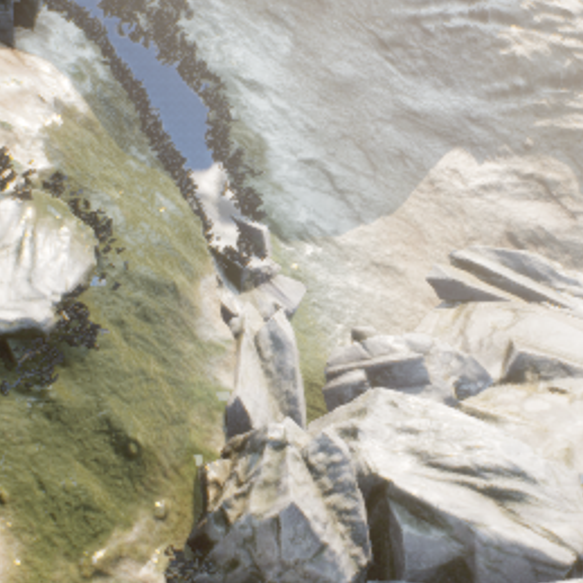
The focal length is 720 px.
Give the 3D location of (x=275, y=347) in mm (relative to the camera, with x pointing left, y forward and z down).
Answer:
(311, 19031, 1402)

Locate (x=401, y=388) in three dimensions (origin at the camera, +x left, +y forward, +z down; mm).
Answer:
(-3285, 20860, 2750)

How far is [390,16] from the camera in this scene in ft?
116

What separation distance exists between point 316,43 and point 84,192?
1897 centimetres

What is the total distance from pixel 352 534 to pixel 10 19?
1361cm

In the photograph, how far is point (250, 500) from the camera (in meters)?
13.6

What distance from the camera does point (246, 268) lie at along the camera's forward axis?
806 inches

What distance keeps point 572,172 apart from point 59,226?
96.9 ft

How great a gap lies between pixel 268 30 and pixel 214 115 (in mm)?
7745

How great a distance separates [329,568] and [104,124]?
12.5 m

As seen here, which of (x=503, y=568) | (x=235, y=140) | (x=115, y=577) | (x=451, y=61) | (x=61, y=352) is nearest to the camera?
(x=115, y=577)

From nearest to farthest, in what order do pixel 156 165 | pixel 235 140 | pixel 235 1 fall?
pixel 156 165, pixel 235 140, pixel 235 1

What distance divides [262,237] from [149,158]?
4.08 metres

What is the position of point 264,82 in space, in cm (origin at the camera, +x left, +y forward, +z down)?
(96, 2847, -839)

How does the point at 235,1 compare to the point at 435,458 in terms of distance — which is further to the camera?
the point at 235,1

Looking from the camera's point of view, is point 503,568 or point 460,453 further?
point 460,453

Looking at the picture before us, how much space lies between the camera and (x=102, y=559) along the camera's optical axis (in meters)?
12.3

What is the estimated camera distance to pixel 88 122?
18.4 metres

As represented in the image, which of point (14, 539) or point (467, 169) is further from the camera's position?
point (467, 169)

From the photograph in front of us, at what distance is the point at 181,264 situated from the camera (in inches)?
711

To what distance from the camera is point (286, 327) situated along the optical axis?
19689 millimetres

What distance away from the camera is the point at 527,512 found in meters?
16.1

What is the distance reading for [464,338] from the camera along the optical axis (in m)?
24.4
